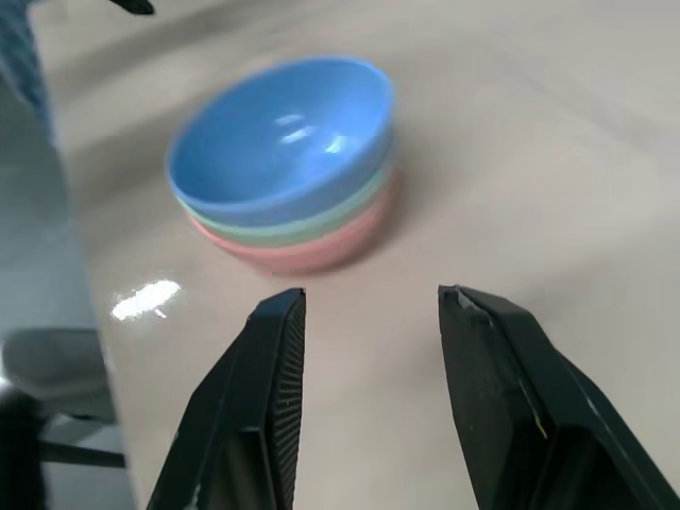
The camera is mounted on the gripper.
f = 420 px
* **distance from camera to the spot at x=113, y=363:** 251 millimeters.
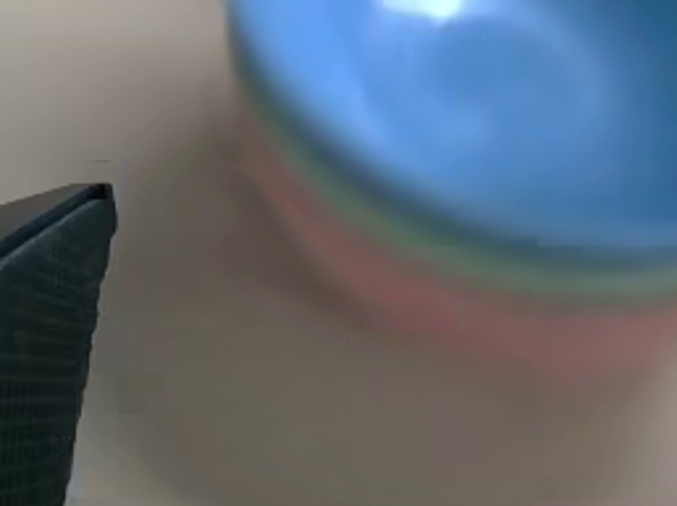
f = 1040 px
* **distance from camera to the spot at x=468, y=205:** 177 millimeters.
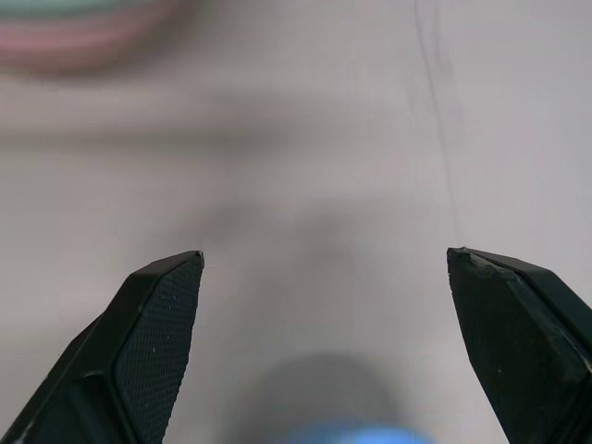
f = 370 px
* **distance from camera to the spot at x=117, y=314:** 66 millimeters.
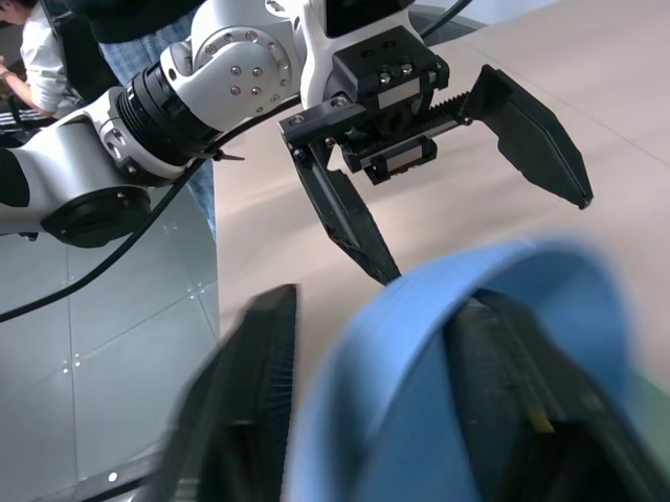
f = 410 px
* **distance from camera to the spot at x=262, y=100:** 241 millimeters.
